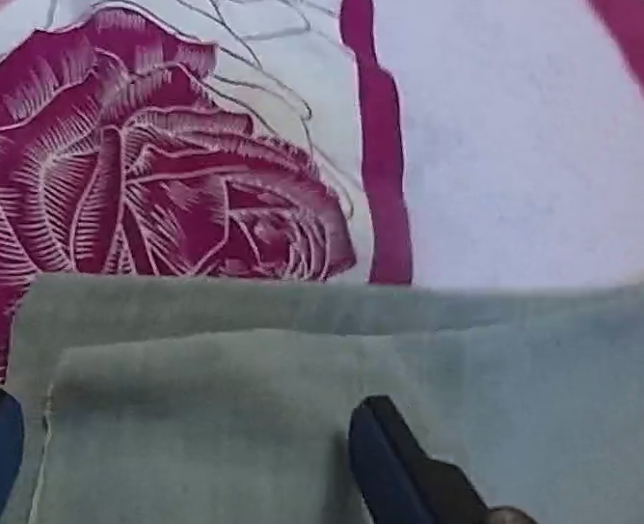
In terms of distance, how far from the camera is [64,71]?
14.6 cm

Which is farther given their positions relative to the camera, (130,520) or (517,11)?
(517,11)

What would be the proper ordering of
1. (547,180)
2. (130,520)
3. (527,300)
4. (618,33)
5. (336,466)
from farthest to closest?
(618,33) > (547,180) > (527,300) > (336,466) > (130,520)

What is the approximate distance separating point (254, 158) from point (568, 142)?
15.3 cm

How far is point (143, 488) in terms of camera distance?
0.105 meters

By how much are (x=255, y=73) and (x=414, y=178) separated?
58 millimetres

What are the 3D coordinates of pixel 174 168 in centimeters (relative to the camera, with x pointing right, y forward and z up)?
(-3.7, 14.3, 2.4)

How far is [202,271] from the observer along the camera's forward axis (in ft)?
0.451

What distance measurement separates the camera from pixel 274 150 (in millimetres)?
160

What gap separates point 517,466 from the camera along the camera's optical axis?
0.495ft

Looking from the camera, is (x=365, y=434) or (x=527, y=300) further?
(x=527, y=300)

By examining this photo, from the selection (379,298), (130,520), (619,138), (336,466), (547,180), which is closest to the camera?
(130,520)

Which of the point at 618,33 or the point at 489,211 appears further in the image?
the point at 618,33

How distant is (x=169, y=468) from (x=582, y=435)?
0.412ft

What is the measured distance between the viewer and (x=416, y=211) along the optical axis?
17.8 centimetres

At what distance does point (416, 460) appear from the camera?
3.76 inches

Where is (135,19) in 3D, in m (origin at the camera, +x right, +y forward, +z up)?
(-0.051, 0.155, 0.070)

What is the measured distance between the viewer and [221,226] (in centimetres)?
14.4

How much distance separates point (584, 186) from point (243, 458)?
0.599 ft

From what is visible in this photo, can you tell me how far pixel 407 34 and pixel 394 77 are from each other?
32mm

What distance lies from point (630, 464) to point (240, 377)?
0.448 ft

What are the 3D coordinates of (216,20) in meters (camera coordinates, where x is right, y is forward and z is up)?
(-0.031, 0.172, 0.076)

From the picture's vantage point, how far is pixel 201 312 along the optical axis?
0.423ft
